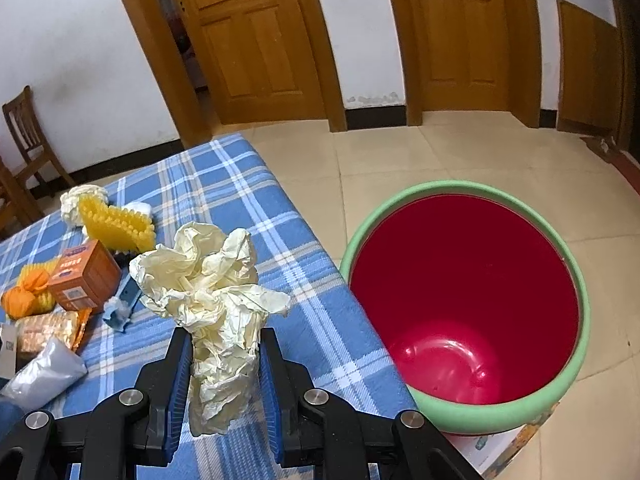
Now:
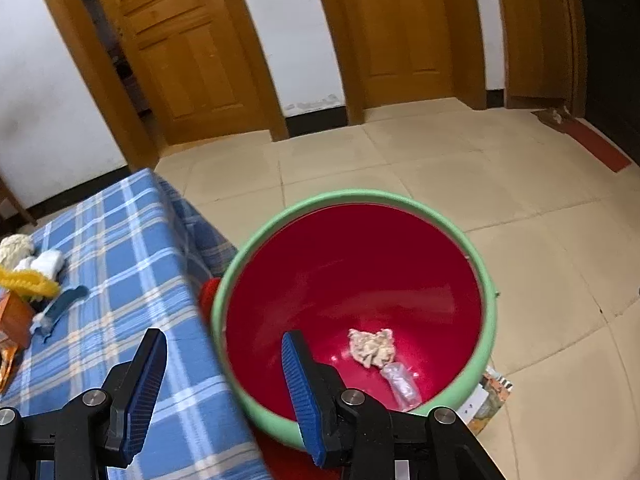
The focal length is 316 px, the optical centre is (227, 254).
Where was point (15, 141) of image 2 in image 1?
[64, 105]
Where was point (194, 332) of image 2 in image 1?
[347, 302]
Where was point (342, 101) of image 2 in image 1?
[403, 101]
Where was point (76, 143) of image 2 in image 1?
[128, 112]
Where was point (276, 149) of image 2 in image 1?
[334, 140]
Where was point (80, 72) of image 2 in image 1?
[140, 41]
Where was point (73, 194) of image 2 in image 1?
[122, 162]
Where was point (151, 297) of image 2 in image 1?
[284, 261]
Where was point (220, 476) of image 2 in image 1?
hidden
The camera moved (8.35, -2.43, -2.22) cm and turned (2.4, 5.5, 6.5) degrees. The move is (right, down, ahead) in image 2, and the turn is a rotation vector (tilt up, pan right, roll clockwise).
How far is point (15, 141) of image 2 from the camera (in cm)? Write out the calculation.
In image 1: (64, 105)
Lens distortion: too large to triangulate
Depth by eye ≈ 170.7 cm
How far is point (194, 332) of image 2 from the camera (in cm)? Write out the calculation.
In image 1: (347, 302)
Lens distortion: too large to triangulate
Depth by eye ≈ 21.4 cm
